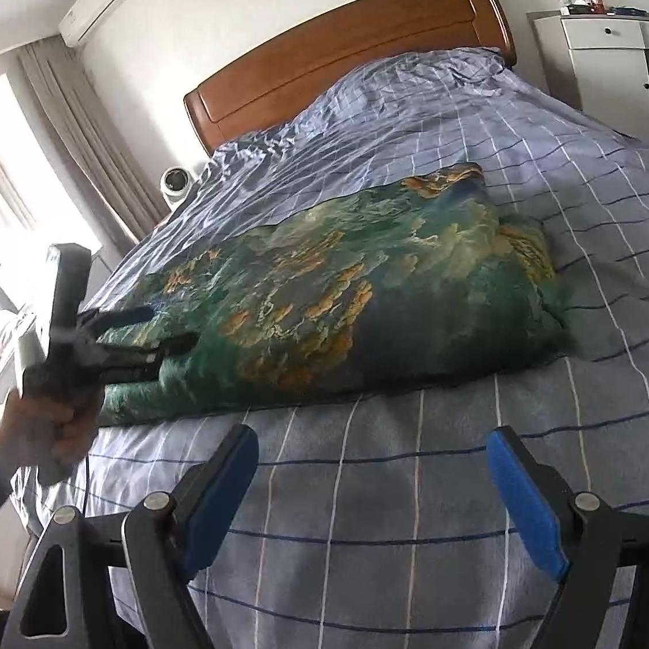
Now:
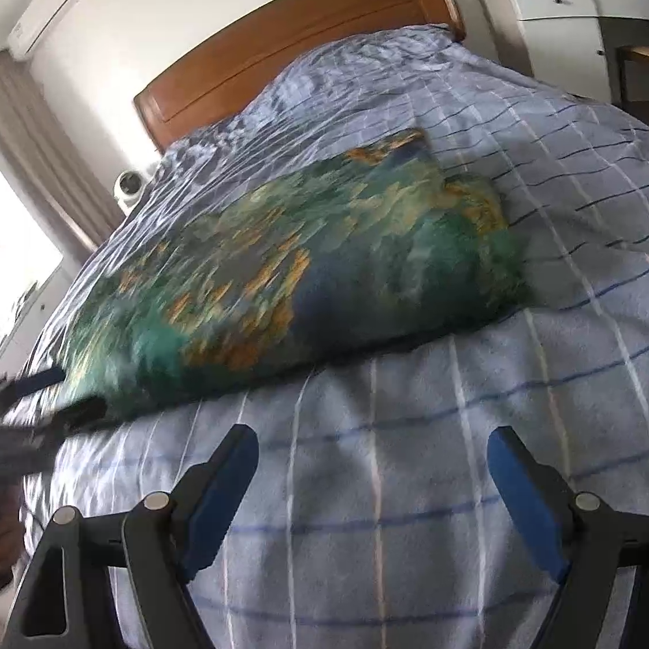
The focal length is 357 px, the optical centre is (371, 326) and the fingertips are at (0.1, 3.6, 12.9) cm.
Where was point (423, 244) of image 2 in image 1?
[479, 290]
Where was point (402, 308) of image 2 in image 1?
[455, 348]
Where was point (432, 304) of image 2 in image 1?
[482, 346]
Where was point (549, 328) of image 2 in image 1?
[585, 377]
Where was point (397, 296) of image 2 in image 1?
[451, 336]
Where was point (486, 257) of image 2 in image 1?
[535, 305]
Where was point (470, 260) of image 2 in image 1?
[520, 306]
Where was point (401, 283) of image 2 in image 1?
[456, 324]
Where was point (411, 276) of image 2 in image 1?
[465, 318]
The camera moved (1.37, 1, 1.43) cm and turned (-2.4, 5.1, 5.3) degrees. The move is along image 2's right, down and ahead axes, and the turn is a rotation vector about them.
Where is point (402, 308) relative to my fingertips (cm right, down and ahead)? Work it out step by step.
Same point in image 1: (455, 348)
Lens distortion: too large to triangulate
Depth ≈ 20.2 cm
Right of the camera = (x − centre x) × depth / focal length = (402 − 371) × 20.2 / 357 = 1.8 cm
Down from the camera = (y − centre y) × depth / focal length = (308 − 326) × 20.2 / 357 = -1.0 cm
From the fingertips = (right, down, depth) − fingertips = (1.8, -1.0, 20.2) − (0.1, 3.6, 12.9) = (1.7, -4.6, 7.3) cm
Would closing now pinch that exact spot? no
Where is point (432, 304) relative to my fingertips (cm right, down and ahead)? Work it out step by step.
Same point in image 1: (482, 346)
Lens distortion: small
With the camera's turn undone = (482, 346) rotated by (2.4, -5.1, -5.3) degrees = (449, 322)
Shift in y = 322 − 304 = 18 px
Pixels from centre = 322 − 326 = -4 px
Depth = (focal length × move down − pixels from centre × move ahead) / shift = (357 × 1 − (-4) × 1.43) / 18 = (357 − (-5.72)) / 18 = 362.72 / 18 = 20.2 cm
Right of the camera = (x − centre x) × depth / focal length = (432 − 371) × 20.2 / 357 = 3.5 cm
Down from the camera = (y − centre y) × depth / focal length = (304 − 326) × 20.2 / 357 = -1.2 cm
From the fingertips = (right, down, depth) − fingertips = (3.5, -1.2, 20.2) − (0.1, 3.6, 12.9) = (3.4, -4.8, 7.3) cm
Would closing now pinch that exact spot? no
